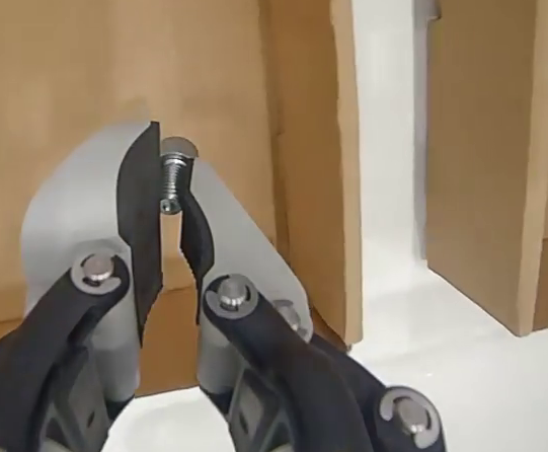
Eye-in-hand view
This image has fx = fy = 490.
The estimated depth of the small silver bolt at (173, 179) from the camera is 4.8 in.
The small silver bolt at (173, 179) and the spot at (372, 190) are 6.6 in apart.
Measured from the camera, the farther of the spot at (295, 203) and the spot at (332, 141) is the spot at (295, 203).
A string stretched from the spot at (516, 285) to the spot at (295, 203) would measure 3.8 in.
